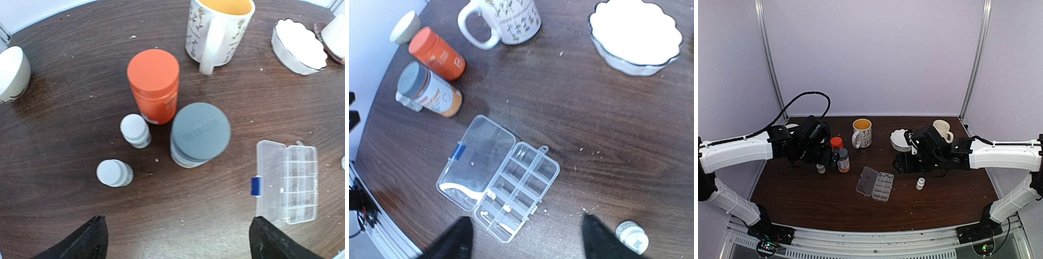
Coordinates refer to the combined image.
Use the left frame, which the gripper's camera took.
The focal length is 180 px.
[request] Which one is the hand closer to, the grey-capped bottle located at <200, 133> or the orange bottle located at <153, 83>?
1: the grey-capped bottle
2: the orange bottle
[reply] 1
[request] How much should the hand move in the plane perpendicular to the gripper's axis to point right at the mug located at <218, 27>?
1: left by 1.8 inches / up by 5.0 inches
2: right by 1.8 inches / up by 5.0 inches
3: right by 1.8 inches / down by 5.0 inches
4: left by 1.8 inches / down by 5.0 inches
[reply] 2
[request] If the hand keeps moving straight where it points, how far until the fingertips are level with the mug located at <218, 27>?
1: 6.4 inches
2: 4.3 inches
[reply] 1
